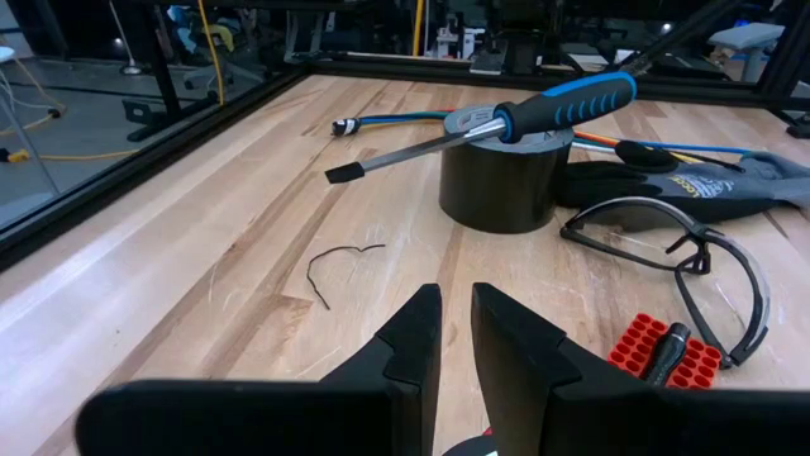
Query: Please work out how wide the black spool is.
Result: about 0.096 m
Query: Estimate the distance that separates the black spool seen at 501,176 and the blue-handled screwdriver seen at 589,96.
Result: about 0.095 m
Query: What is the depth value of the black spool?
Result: about 0.311 m
